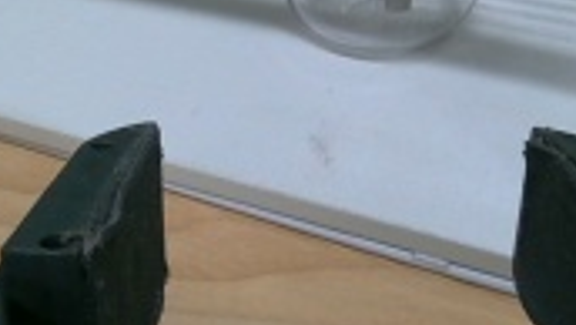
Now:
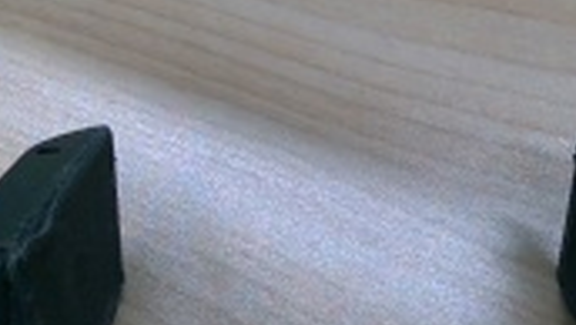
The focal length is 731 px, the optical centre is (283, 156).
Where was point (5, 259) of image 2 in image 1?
on the gripper
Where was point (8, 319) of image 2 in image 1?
on the gripper
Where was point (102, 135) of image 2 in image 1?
on the gripper
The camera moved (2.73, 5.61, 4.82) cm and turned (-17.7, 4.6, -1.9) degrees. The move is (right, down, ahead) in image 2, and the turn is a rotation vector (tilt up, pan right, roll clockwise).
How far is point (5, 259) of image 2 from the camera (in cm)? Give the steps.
Match in image 1: it moves with the camera, so can't triangulate
Depth: about 6.3 cm
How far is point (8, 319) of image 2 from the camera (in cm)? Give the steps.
Match in image 1: it moves with the camera, so can't triangulate
Depth: about 6.3 cm
